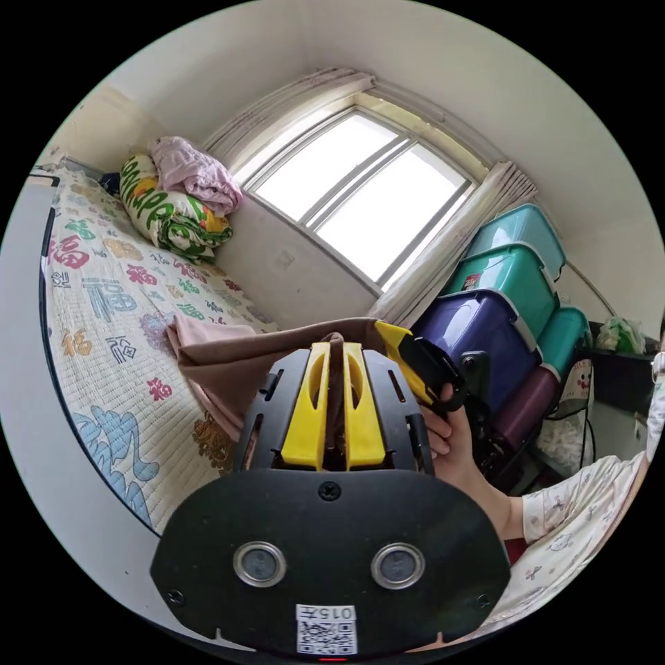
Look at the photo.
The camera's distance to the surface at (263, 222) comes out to 1.51 m.
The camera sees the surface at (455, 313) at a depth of 0.96 m.
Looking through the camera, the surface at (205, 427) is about 0.37 m away.
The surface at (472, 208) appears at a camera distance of 1.23 m.
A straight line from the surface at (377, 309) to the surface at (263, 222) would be 1.28 m long.
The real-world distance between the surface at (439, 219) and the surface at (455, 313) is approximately 1.53 m.
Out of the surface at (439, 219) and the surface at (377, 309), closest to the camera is the surface at (377, 309).
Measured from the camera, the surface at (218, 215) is 1.29 m away.
